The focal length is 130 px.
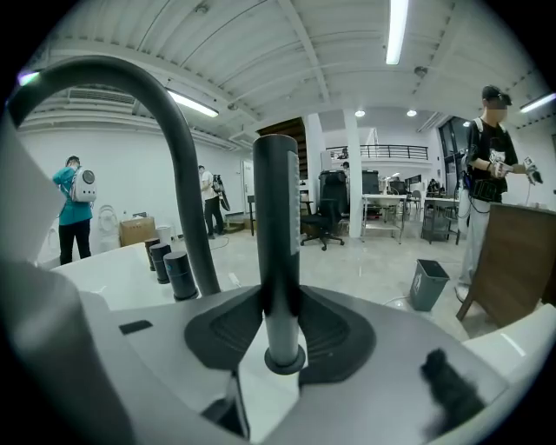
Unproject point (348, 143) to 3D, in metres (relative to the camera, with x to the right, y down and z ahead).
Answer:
(1.273, -1.481, 2.098)

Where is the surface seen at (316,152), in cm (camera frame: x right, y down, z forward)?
(96.9, -190.7, 326.9)

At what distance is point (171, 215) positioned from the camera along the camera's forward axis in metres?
2.670

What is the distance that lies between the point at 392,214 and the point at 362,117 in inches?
226.02

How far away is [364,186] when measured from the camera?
8.068 feet

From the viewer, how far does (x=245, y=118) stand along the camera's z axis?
2.844 metres

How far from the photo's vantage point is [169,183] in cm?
258.1

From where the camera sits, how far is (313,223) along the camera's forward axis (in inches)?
78.35

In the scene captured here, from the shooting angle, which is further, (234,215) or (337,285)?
(234,215)

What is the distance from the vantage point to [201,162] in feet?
10.750

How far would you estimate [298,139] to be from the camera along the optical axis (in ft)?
10.880

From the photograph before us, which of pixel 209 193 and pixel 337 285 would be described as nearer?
pixel 337 285

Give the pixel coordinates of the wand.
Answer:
[275, 217]

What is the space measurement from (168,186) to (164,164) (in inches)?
21.49

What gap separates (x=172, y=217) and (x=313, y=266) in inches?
130.86

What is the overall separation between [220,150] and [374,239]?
4.898 m

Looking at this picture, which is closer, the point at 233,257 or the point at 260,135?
the point at 233,257

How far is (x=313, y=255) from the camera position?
1757mm
